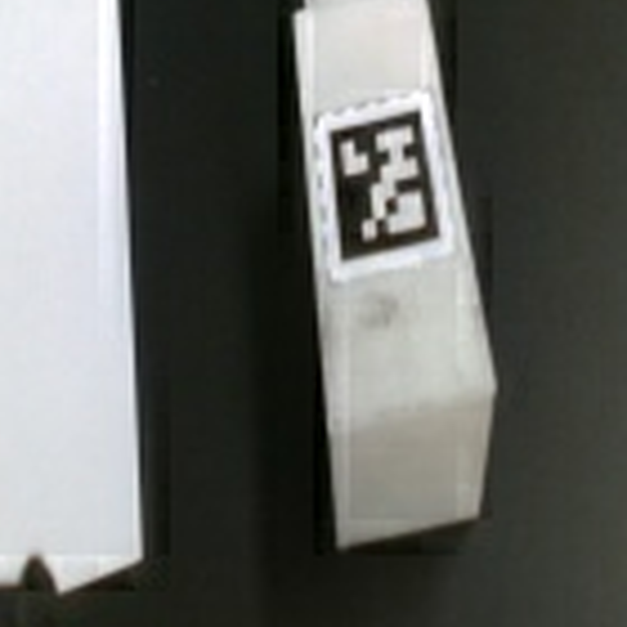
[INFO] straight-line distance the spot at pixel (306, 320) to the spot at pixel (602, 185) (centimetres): 7.6
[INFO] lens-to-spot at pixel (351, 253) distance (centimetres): 13.7
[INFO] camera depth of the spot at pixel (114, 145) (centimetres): 19.2
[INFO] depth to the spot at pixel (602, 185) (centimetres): 17.4
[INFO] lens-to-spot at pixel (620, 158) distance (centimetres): 17.6
